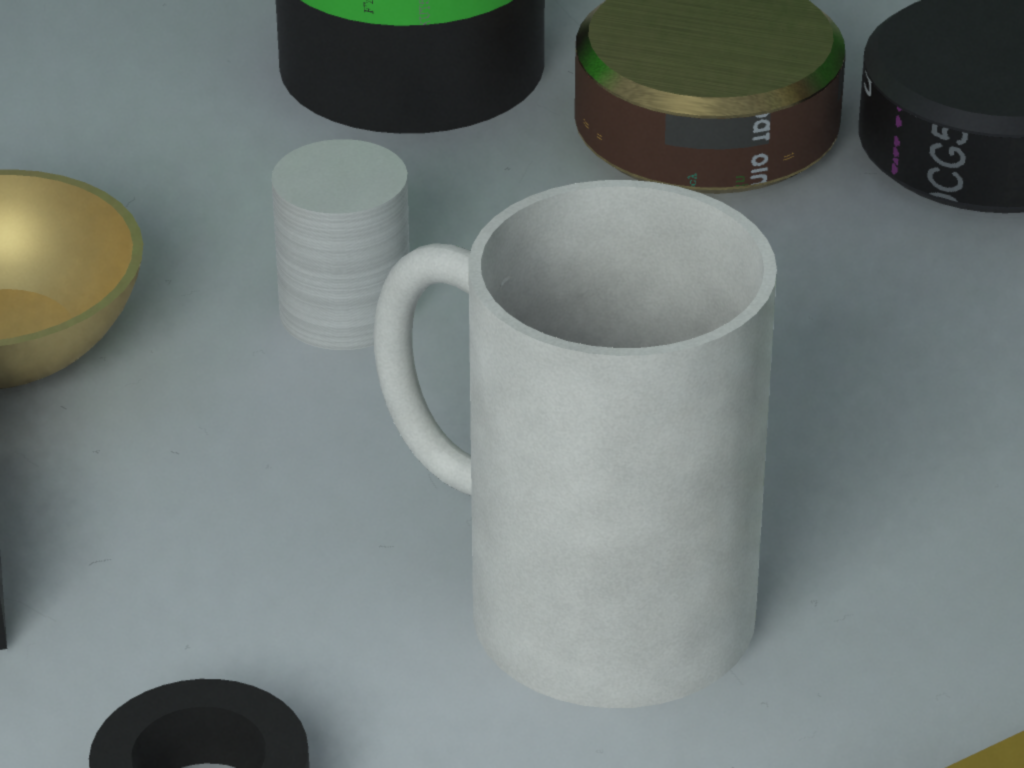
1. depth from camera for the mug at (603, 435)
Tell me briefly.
Maybe 71.7 cm.
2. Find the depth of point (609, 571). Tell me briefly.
I'd estimate 74.2 cm.
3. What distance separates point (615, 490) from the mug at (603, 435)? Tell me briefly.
Estimated: 1.7 cm.
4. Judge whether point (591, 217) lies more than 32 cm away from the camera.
Yes
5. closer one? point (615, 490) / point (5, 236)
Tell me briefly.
Point (615, 490), by the look of it.
